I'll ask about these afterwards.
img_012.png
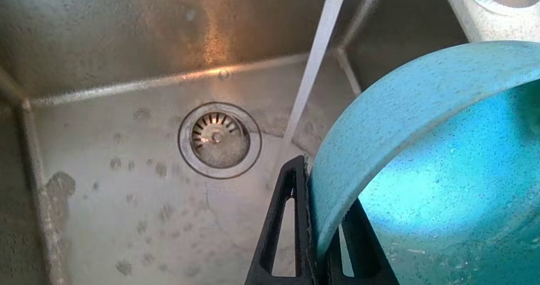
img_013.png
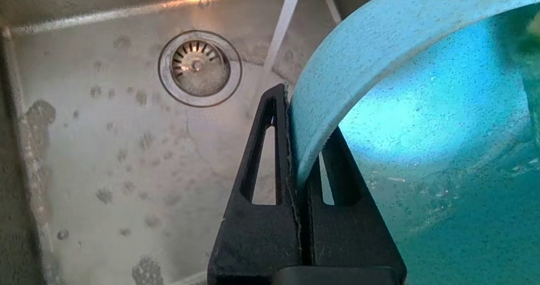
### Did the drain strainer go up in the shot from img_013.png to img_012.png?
No.

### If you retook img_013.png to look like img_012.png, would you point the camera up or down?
Up.

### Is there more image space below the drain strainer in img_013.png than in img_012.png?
Yes.

